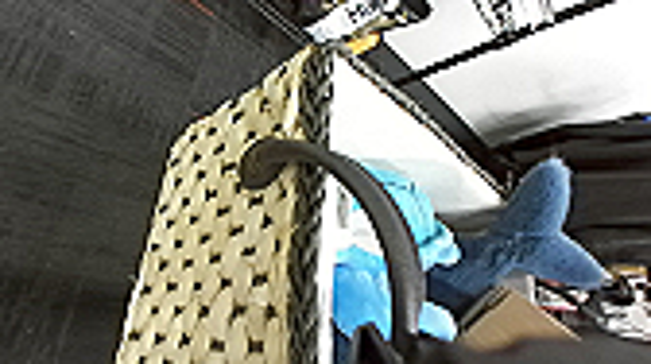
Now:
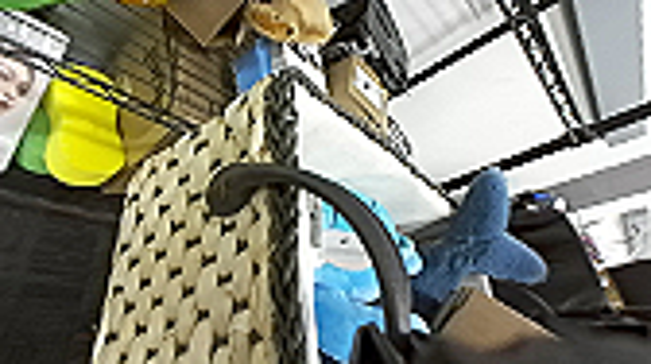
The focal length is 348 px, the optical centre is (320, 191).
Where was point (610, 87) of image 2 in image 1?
out of view
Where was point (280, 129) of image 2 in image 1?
moved
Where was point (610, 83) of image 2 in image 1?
out of view
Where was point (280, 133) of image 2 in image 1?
moved
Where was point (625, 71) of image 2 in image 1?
out of view
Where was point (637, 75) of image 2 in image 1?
out of view
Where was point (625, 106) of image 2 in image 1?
out of view
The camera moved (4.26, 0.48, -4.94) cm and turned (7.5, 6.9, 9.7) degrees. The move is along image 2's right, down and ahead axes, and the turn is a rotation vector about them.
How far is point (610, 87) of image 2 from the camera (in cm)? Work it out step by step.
Same point in image 1: out of view, so can't triangulate
Depth ≈ 88.8 cm
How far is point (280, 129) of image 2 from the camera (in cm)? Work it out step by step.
Same point in image 1: it moved, so can't triangulate
Depth ≈ 21.3 cm
